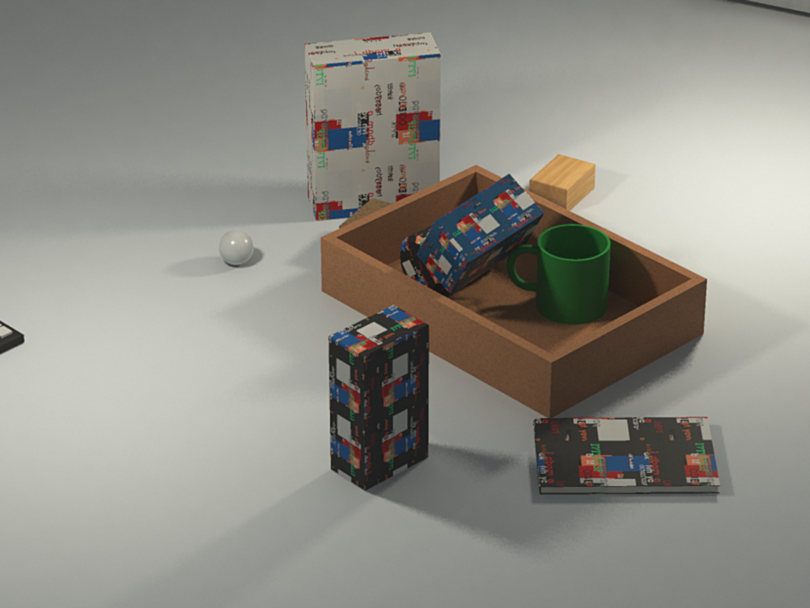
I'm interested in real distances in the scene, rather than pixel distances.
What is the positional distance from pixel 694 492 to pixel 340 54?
0.762 m

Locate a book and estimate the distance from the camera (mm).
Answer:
(625,455), 3079 mm

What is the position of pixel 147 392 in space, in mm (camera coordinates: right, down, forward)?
(-292, 100, 3206)

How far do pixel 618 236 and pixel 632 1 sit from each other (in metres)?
0.810

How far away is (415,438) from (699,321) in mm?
423

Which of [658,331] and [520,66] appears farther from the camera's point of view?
[520,66]

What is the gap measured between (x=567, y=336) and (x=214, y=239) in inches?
19.04

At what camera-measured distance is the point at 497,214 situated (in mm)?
3288

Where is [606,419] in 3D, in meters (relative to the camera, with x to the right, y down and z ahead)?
(0.224, 0.128, 3.140)

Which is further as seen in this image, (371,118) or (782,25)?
(782,25)

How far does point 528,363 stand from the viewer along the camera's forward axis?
315.1 cm

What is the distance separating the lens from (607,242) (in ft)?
10.896

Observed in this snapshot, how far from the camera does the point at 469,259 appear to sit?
3248 millimetres

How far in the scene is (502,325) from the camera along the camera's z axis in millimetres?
3322

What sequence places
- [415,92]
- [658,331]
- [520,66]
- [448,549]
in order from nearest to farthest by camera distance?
1. [448,549]
2. [658,331]
3. [415,92]
4. [520,66]

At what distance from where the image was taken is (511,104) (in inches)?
149.86

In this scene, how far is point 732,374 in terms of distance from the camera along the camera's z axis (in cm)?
323.8

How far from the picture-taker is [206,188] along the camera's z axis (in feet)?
11.841
